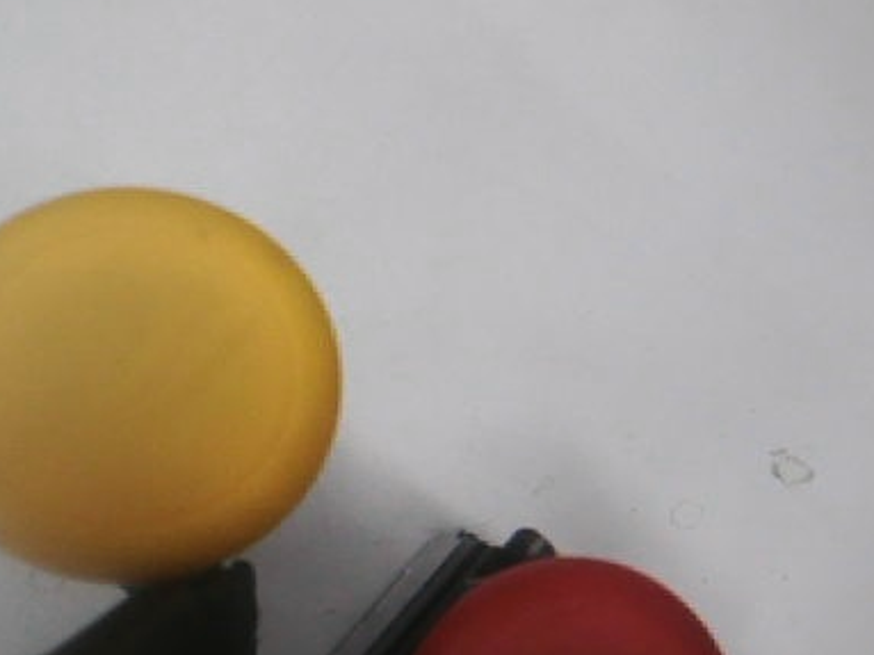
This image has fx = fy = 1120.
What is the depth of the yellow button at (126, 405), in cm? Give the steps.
Physical span ≈ 3.8 cm
Endpoints: (126, 190), (126, 583)
Span in the image = 583 − 190 = 393 px
Distance from the camera = focal length × physical span ÷ span in the image = 1120 × 3.8 ÷ 393 = 10.8 cm
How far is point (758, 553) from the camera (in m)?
0.207
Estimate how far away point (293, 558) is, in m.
0.181
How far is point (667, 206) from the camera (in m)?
0.212
